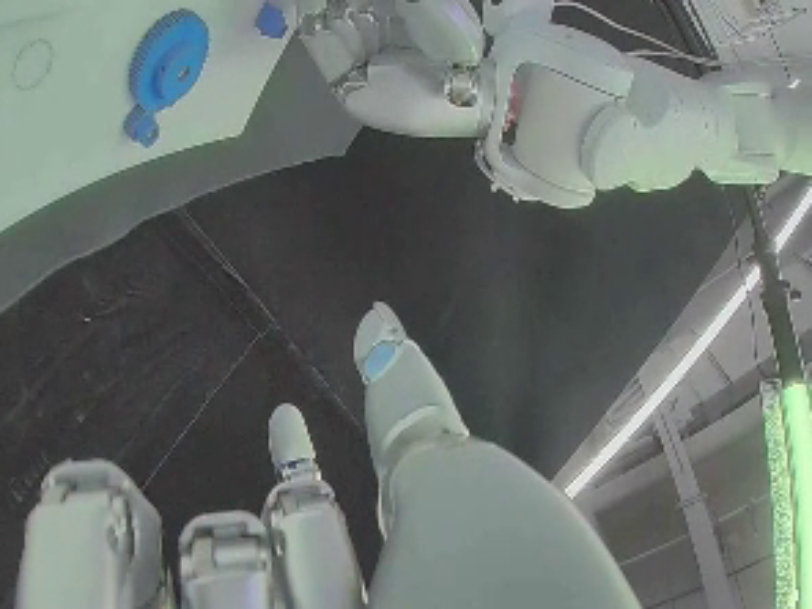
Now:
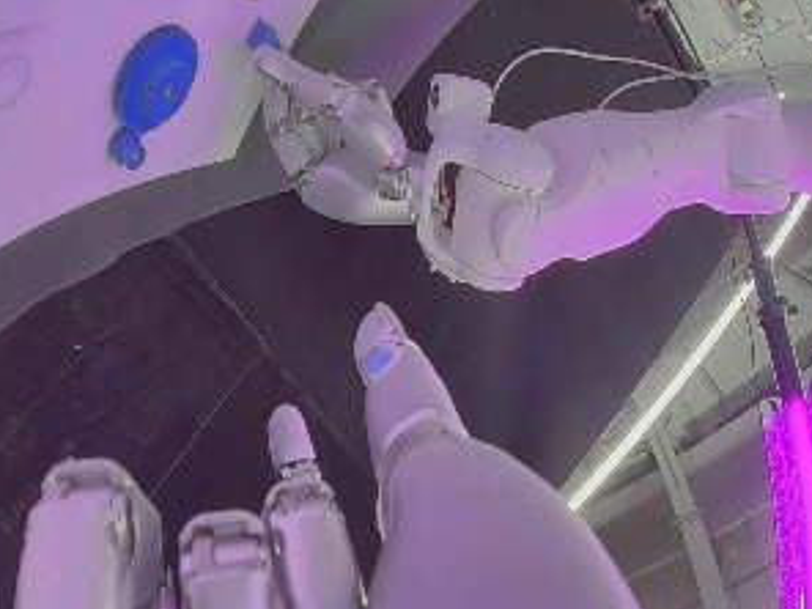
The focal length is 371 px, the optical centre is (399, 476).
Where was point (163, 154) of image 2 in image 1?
[175, 131]
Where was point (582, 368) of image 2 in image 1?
[587, 348]
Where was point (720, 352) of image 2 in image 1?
[727, 337]
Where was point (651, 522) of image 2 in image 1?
[654, 505]
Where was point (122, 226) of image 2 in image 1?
[136, 199]
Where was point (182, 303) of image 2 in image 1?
[190, 277]
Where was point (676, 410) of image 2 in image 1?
[682, 394]
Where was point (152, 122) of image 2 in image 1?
[165, 100]
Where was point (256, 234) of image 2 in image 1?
[263, 210]
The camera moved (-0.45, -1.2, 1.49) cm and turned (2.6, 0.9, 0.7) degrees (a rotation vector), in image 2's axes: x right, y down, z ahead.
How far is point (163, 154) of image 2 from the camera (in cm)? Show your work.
In image 1: (175, 131)
Lens distortion: too large to triangulate
Depth ≈ 21.6 cm
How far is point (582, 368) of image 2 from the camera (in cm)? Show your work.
In image 1: (587, 348)
Lens distortion: too large to triangulate
Depth ≈ 116.7 cm
